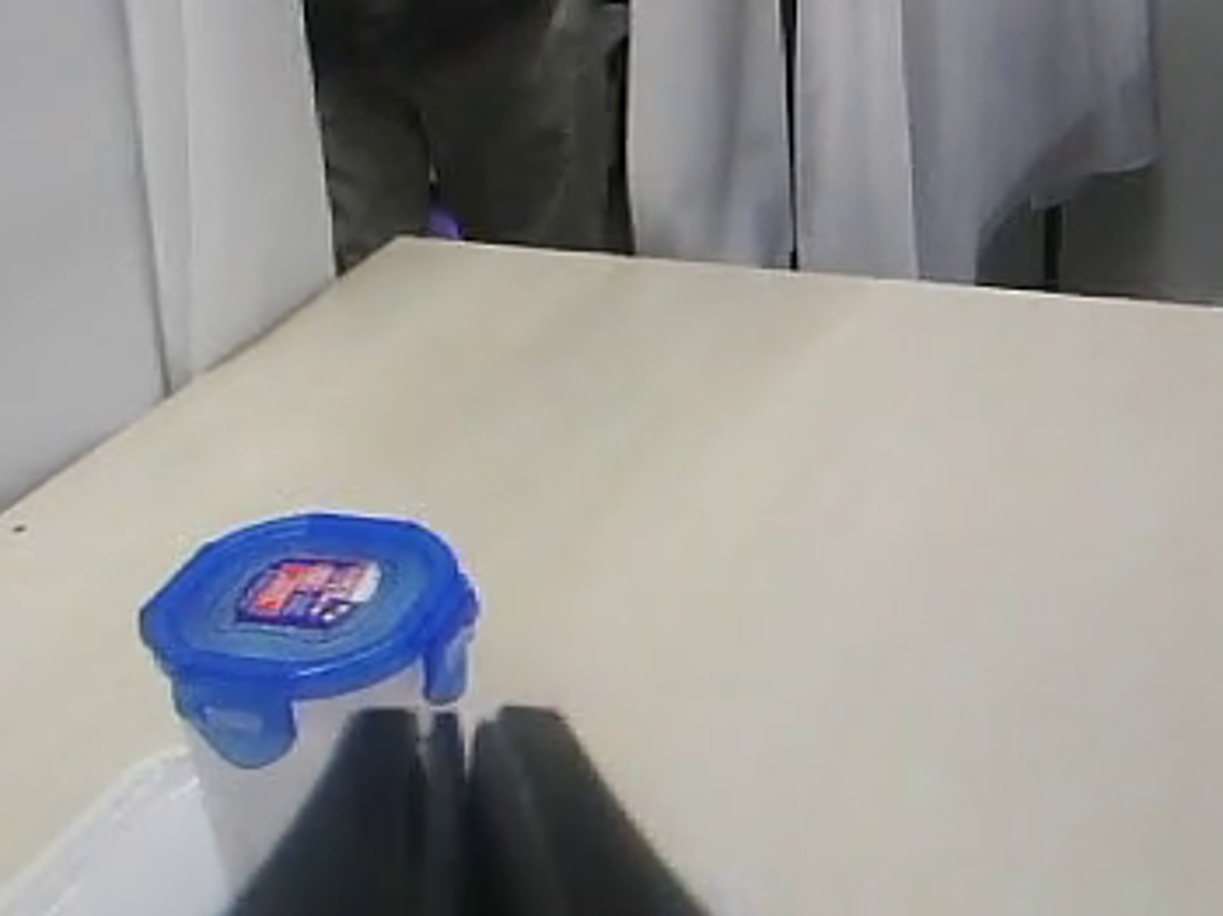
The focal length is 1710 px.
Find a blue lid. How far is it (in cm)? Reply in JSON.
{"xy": [319, 603], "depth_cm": 46.1}
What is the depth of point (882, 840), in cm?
61.7
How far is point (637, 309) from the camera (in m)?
1.086
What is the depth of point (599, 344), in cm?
104.2
